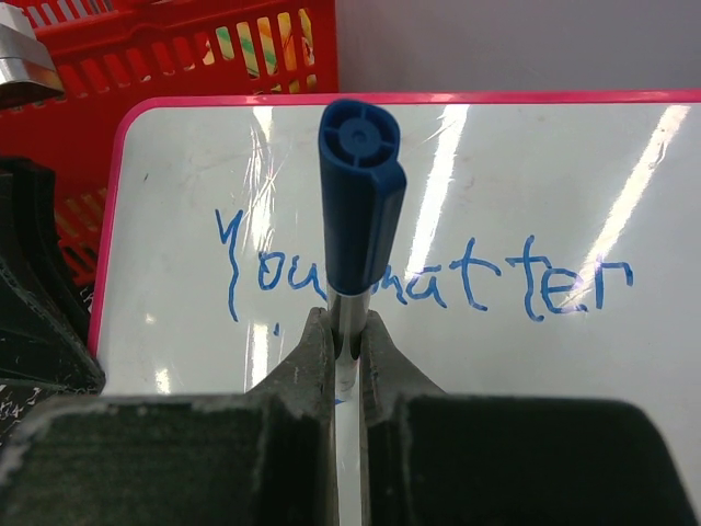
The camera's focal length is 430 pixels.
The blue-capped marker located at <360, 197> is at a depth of 6.5 cm.
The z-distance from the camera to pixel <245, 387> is 21.4 cm.
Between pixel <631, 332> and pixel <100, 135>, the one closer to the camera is pixel <631, 332>.
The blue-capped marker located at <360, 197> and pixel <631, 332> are 17.1 cm apart.
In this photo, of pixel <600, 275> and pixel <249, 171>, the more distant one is pixel <249, 171>.
